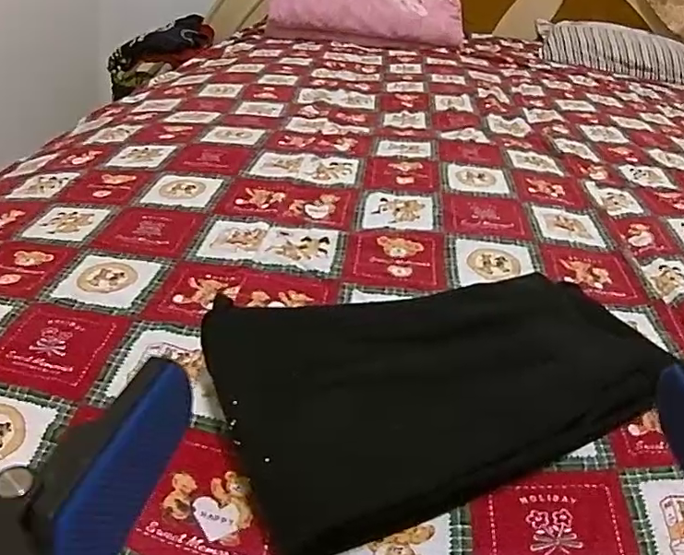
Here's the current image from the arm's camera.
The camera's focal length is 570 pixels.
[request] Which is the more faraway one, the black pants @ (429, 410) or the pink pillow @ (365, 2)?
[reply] the pink pillow
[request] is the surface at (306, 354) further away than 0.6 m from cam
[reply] no
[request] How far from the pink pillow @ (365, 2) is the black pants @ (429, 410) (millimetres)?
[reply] 1396 mm
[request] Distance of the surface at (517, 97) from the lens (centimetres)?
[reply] 108.4 cm
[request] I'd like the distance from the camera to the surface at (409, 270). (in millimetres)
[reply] 503 mm
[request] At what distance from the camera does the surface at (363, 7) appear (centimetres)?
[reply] 143.3 cm
